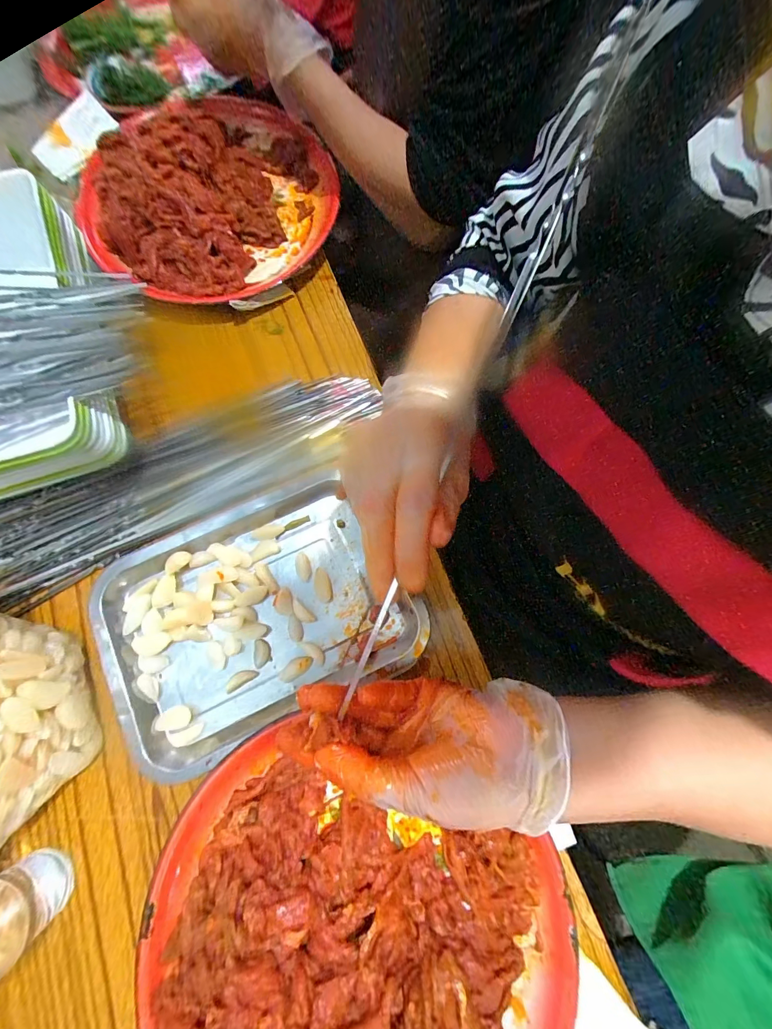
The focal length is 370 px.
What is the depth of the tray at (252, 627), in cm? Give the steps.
Edge pixels: (131, 756), (424, 603)
Physical span ~ 28.6 cm
Apparent span = sqrt((424 - 131)**2 + (756 - 603)**2) = 331 px
Depth = focal length * physical span / apparent span = 370 * 28.6 / 331 = 32.0 cm
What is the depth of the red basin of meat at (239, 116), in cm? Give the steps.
Edge pixels: (74, 202), (339, 202)
Physical span ~ 29.2 cm
Apparent span = 339 - 74 = 265 px
Depth = focal length * physical span / apparent span = 370 * 29.2 / 265 = 40.8 cm
